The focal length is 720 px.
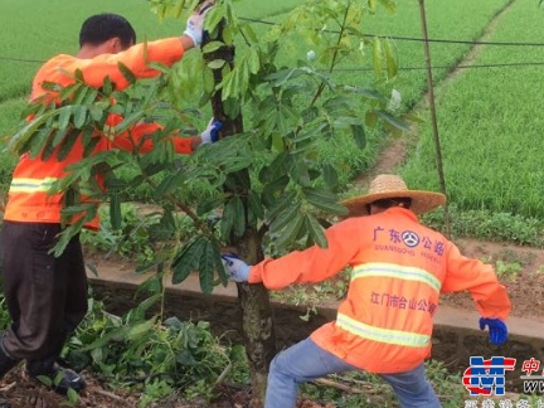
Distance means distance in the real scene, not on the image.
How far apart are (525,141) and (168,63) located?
4.72m

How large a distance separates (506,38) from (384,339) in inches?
462

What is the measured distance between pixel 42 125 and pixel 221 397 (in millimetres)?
1442

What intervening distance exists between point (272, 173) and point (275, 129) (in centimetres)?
15

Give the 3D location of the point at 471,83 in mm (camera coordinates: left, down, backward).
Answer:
(-2430, -1464, -8846)

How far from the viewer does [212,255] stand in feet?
8.00

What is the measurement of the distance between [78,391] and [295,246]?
55.6 inches

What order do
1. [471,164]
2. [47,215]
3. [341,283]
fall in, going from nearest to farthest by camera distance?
[47,215] < [341,283] < [471,164]

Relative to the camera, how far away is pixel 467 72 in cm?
971

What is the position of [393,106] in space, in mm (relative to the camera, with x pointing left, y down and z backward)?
(-399, -321, -2385)

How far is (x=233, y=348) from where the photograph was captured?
3624 mm

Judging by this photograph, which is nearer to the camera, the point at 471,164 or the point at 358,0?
the point at 358,0

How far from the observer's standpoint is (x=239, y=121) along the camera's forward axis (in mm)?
2523

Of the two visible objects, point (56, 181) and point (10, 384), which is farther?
point (10, 384)

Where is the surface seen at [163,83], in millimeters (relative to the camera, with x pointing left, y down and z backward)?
(352, -389, -2336)

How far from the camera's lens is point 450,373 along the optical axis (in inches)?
149

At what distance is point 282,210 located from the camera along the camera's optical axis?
87.5 inches

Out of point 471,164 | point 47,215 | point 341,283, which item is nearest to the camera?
point 47,215

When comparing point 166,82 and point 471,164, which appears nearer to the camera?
point 166,82

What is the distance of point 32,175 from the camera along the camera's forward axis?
104 inches

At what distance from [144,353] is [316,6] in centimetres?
198

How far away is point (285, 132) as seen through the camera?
216cm

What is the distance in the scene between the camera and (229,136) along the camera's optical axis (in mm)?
2351
